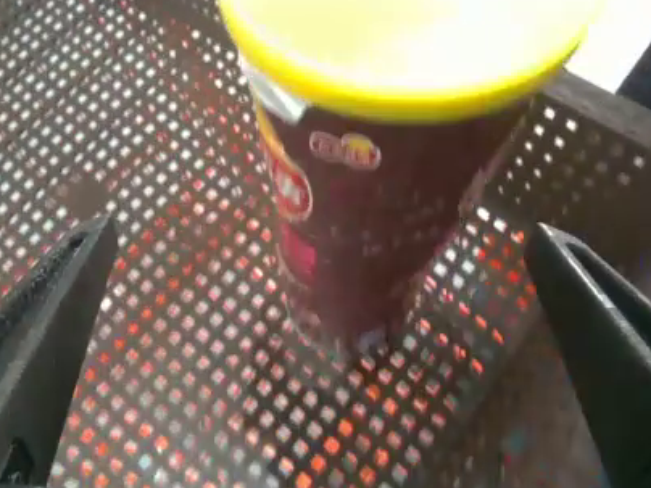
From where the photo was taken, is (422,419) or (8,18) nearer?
(422,419)

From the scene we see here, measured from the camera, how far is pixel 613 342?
0.099 metres

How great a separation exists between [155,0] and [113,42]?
3.9 centimetres

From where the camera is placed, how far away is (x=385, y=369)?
286 mm

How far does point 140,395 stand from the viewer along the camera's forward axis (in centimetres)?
28.7

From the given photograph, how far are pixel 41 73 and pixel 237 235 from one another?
18.1 centimetres

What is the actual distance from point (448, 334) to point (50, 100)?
0.290 meters

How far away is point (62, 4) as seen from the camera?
0.363 metres

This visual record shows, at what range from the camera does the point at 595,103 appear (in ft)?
0.868

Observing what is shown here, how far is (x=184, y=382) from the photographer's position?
0.289 meters

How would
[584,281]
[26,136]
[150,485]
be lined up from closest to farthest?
[584,281] → [150,485] → [26,136]

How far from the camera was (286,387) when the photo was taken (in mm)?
287

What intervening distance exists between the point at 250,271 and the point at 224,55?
0.458 ft

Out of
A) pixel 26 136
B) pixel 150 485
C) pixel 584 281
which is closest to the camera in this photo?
pixel 584 281

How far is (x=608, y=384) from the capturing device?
3.93 inches

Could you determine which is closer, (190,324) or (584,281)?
(584,281)

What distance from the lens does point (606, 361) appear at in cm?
10.0

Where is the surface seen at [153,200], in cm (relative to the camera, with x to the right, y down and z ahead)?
(-10.3, -2.7, 32.0)

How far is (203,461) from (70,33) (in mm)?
293

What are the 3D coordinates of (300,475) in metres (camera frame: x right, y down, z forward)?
(-0.012, 0.120, 0.272)

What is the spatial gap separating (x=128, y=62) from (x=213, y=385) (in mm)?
217

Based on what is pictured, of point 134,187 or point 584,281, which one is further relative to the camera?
point 134,187

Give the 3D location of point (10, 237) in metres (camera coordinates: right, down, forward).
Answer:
(-0.195, -0.004, 0.319)
